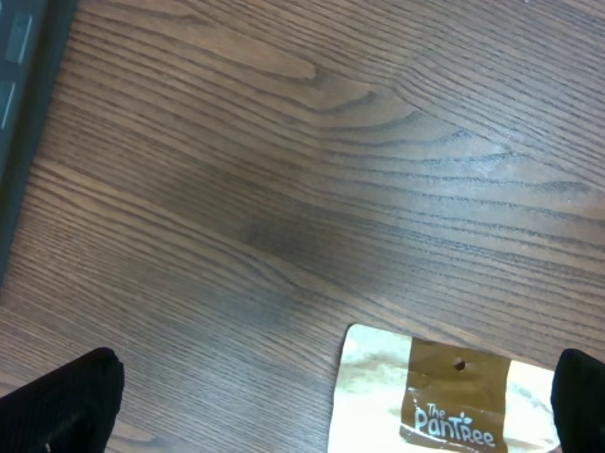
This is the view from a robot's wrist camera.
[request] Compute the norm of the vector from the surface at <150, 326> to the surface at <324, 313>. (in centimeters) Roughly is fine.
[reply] Around 12 cm, point to point.
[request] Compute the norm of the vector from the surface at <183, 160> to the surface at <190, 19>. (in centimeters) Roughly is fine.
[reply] Around 9 cm, point to point.
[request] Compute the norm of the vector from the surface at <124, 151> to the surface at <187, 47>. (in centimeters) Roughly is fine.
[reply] Around 8 cm, point to point.
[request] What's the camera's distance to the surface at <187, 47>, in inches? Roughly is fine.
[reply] Maybe 10 in.
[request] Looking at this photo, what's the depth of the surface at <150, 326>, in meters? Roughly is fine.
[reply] Estimated at 0.29 m.
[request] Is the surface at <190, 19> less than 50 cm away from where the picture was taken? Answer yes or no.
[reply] Yes
